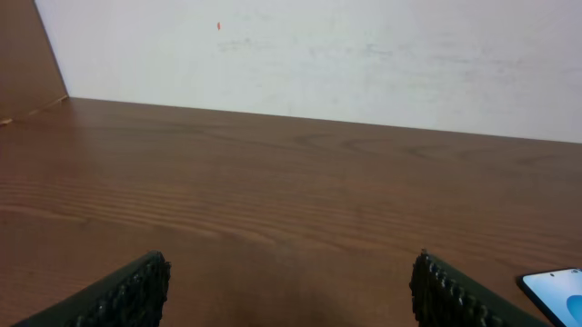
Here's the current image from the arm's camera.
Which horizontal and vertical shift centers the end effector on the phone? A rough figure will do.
right 25 centimeters, down 16 centimeters
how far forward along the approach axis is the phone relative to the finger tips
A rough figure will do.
13 centimeters
